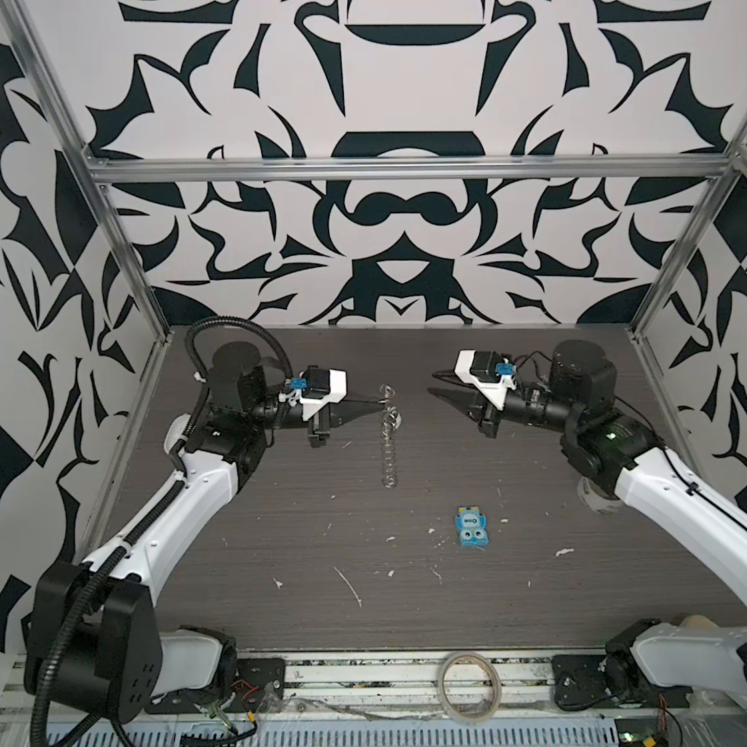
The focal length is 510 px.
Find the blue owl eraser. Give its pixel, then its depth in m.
(473, 526), 0.899 m
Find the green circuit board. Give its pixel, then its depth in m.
(643, 744), 0.717 m
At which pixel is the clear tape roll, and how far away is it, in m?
(496, 672), 0.758 m
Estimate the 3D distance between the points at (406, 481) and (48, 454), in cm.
63.3
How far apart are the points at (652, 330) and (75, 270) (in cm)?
127.1
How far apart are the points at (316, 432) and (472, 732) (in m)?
0.496
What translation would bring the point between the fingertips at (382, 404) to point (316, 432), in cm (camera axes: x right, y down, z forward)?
-8.3, 3.3, -5.1
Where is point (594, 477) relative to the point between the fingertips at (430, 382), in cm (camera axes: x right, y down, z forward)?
17.0, 10.5, -13.3
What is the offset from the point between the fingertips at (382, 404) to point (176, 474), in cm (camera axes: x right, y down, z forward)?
-22.4, 6.9, -14.2
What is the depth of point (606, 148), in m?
0.943
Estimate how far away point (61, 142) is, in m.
0.884
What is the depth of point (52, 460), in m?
0.872
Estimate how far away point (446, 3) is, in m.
0.761
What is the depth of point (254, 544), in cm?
89.4
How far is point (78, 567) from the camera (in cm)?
43.1
